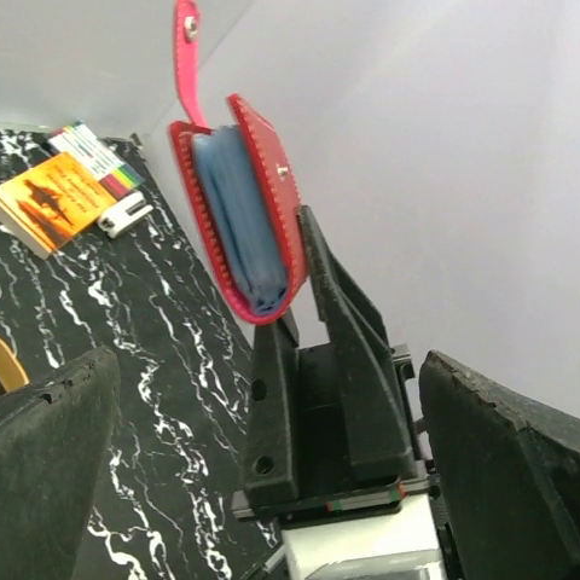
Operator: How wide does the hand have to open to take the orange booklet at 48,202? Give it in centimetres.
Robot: 11
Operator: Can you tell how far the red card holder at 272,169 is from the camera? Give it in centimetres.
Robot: 19
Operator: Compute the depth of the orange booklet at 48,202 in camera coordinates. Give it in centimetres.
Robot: 72
